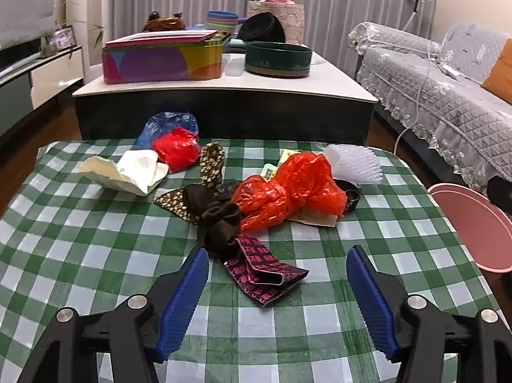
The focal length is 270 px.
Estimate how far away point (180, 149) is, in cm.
37.5
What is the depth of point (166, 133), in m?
0.398
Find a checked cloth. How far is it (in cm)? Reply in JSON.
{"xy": [289, 379], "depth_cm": 17.1}
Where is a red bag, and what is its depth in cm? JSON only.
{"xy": [303, 182], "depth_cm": 29.5}
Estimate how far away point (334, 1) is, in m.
1.835
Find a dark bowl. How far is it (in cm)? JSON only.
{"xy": [265, 59], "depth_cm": 47.4}
